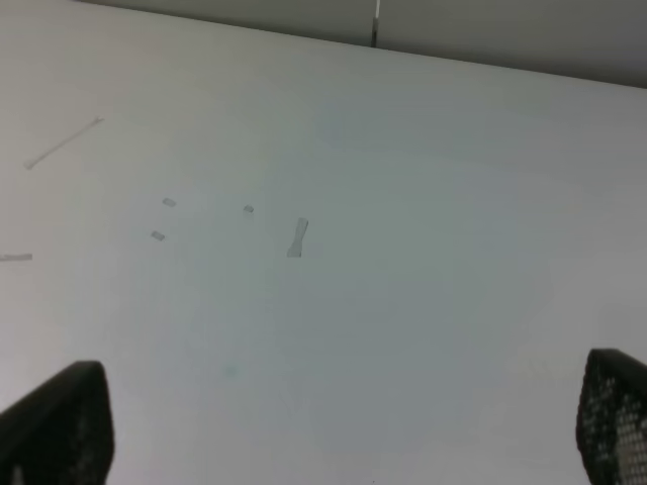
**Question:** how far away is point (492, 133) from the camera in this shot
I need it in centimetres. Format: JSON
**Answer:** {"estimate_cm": 55.0}

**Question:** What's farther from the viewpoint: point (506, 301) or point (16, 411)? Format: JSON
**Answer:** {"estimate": "point (506, 301)"}

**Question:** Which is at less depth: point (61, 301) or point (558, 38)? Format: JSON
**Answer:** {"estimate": "point (61, 301)"}

